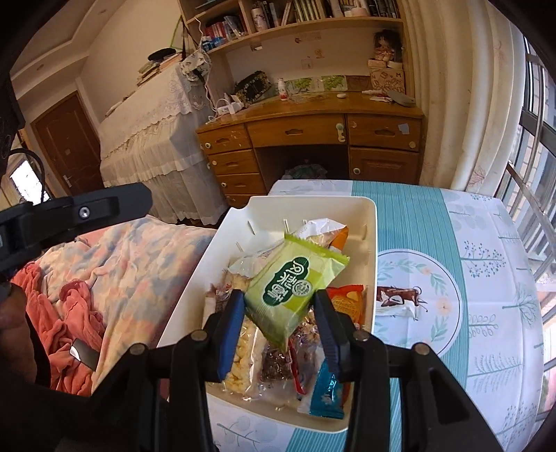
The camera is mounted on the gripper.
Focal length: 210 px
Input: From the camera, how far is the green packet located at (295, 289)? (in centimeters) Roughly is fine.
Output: It's 12 cm away.
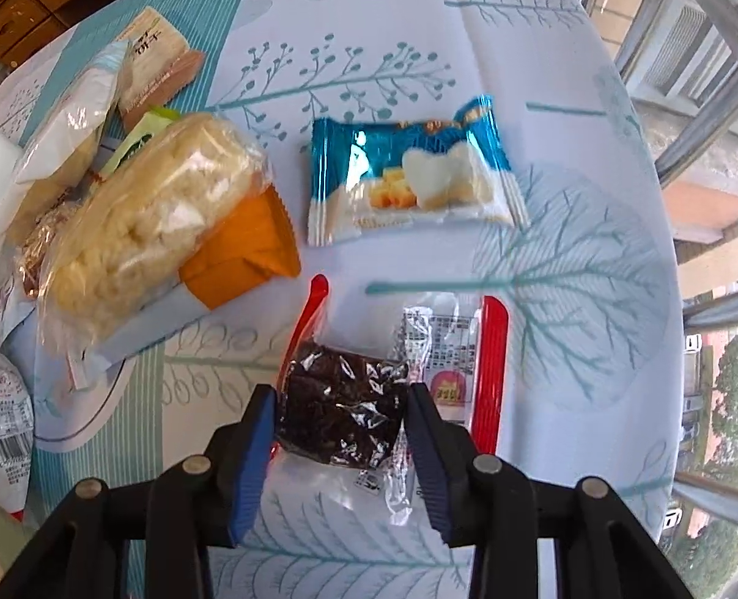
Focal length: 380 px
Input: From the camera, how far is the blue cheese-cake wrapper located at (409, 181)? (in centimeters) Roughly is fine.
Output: It's 12 cm away.
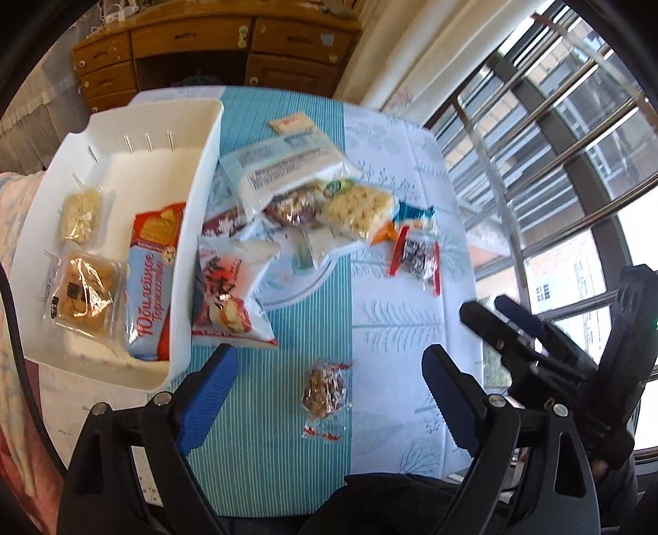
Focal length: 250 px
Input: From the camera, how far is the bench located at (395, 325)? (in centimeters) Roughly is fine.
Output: It's 32 cm away.
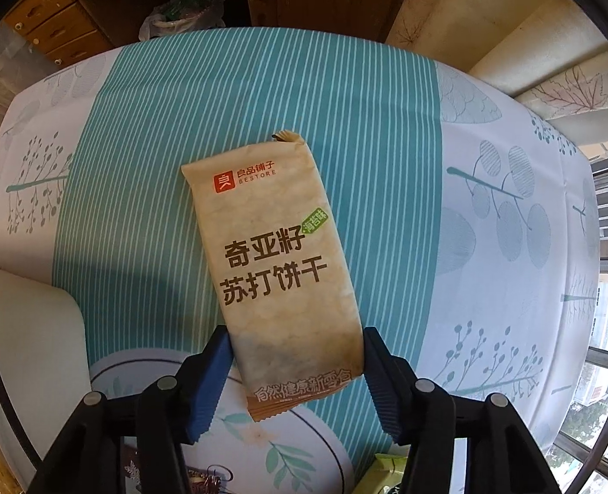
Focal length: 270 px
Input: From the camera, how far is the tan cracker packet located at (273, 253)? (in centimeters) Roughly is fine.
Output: It's 10 cm away.
